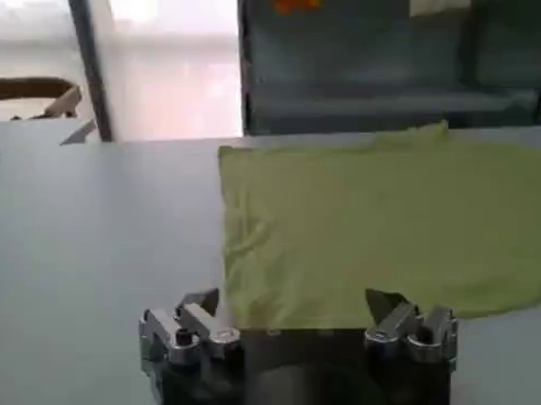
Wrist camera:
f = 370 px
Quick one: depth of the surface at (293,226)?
0.392 m.

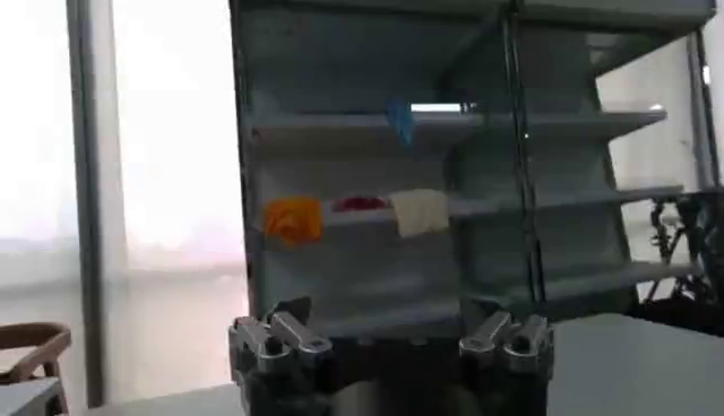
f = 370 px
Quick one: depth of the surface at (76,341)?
1.559 m.

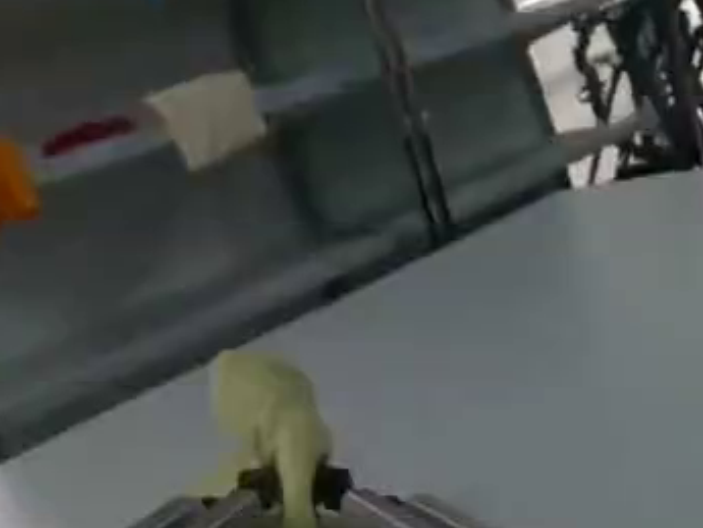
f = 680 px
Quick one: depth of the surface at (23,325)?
1.372 m.

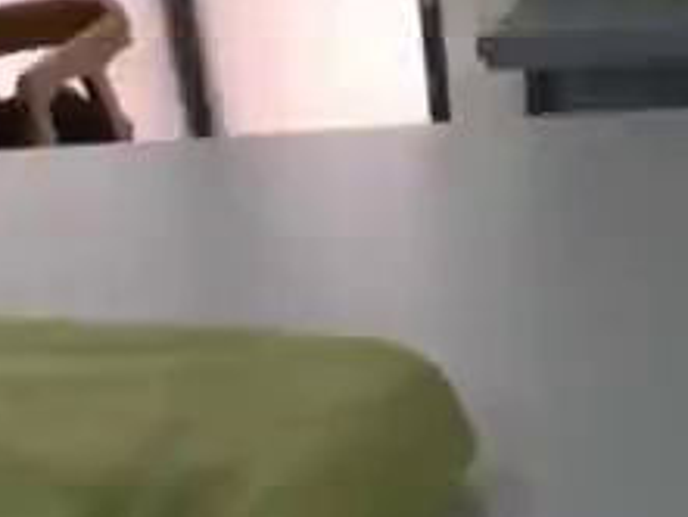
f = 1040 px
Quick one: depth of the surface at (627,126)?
0.535 m.

